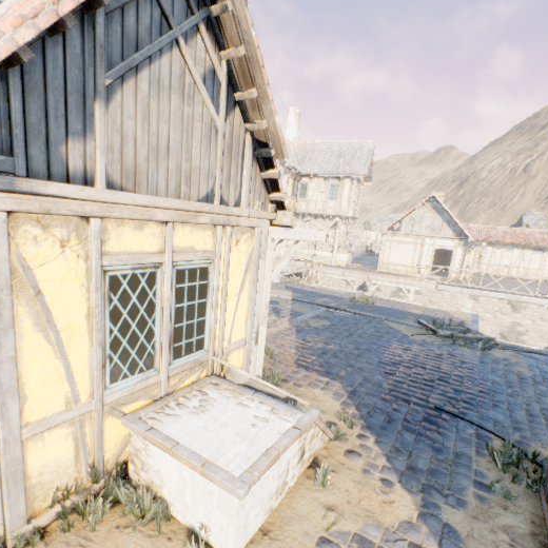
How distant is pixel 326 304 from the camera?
44.4 feet

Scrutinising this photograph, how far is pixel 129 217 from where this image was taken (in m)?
3.24

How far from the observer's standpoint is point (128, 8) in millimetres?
3044

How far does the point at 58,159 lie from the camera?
269cm

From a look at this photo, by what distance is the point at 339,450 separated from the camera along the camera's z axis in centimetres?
454

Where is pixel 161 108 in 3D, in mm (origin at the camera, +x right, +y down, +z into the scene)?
(-1151, -1678, 3485)

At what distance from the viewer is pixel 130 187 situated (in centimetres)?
329

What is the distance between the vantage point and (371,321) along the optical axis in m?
11.5

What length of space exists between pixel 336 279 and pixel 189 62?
22.2 metres

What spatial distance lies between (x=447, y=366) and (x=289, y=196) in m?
20.5

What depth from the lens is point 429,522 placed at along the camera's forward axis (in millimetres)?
3531

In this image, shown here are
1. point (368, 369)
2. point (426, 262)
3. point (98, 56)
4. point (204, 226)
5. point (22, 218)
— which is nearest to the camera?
point (22, 218)

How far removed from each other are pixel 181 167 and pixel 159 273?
122cm

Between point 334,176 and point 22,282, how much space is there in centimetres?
2679

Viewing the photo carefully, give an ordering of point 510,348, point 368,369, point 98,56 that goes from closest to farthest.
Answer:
point 98,56 → point 368,369 → point 510,348

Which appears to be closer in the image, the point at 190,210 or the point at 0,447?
the point at 0,447

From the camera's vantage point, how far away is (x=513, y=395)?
6922 millimetres

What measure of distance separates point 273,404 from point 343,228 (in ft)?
82.6

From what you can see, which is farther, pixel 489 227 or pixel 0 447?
pixel 489 227

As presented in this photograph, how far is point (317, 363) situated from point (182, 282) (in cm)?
444

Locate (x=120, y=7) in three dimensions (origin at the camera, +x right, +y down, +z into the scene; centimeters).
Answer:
(-133, -228, 298)

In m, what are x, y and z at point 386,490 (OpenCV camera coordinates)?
(1.32, 2.57, 3.91)

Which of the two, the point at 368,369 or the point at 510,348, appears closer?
the point at 368,369
